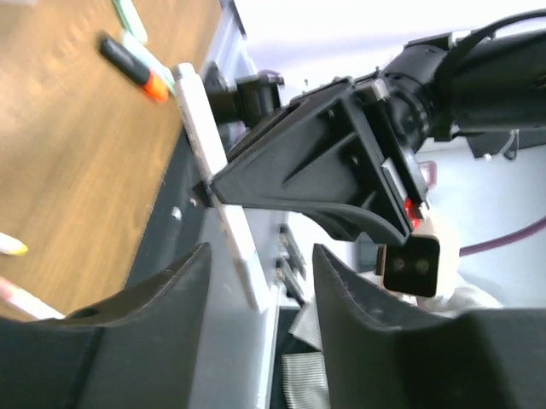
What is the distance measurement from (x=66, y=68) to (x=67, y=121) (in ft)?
0.173

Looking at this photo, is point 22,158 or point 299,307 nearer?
point 22,158

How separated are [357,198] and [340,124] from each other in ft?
0.143

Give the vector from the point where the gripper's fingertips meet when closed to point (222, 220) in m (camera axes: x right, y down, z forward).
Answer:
(-0.019, -0.013, 0.011)

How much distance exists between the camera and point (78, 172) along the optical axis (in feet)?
1.093

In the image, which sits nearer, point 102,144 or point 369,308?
point 369,308

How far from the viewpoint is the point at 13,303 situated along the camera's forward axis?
26.2 centimetres

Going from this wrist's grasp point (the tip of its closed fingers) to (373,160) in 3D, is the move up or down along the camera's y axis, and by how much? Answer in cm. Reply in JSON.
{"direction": "up", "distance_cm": 4.4}

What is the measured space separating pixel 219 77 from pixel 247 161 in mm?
549

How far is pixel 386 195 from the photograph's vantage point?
0.613 ft

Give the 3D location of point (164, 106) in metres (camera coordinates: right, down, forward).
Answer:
(-0.160, -0.147, 0.480)

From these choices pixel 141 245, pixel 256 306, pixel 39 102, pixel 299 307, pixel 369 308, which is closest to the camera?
pixel 369 308

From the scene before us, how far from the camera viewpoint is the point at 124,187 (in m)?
0.396

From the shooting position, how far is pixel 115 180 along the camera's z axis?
382mm

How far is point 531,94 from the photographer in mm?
182

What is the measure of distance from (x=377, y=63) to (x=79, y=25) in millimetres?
702

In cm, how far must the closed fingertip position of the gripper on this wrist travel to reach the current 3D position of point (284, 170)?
4.2

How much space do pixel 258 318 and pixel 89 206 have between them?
54.2 centimetres

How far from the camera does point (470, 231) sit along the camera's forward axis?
111.91 inches

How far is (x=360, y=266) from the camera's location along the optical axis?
7.959ft

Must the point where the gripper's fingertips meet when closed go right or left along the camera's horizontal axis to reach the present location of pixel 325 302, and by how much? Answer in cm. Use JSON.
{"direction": "right", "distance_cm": 2.3}

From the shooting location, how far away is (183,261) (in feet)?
0.394

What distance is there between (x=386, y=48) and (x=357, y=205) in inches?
30.03

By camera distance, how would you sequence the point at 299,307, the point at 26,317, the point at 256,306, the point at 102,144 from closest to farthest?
the point at 256,306 → the point at 26,317 → the point at 102,144 → the point at 299,307

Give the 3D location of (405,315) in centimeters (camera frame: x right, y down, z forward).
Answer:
(2.8, 2.3, 7.1)

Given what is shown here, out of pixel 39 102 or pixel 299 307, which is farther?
pixel 299 307

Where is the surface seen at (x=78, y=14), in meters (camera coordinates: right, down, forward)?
(-0.205, -0.202, 0.344)
